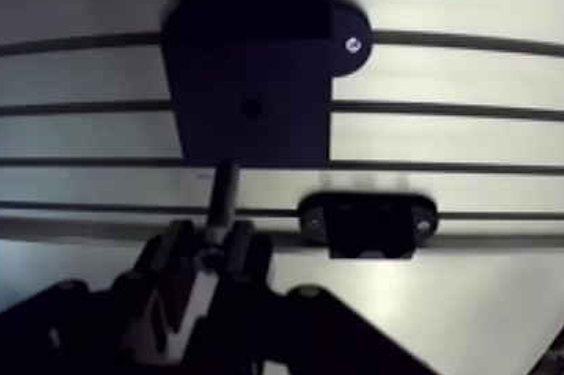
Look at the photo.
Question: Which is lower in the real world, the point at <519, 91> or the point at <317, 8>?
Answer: point at <519, 91>

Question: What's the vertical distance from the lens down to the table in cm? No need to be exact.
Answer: 26

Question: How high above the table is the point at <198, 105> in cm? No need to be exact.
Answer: 7

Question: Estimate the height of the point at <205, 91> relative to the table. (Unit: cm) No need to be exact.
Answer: 7

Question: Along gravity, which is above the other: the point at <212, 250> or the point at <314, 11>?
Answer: point at <212, 250>

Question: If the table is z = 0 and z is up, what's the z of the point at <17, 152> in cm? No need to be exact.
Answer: 0

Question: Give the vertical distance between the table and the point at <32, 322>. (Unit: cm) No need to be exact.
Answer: 21

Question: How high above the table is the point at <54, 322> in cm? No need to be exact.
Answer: 21

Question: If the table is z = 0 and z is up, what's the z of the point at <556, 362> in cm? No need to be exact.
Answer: 2

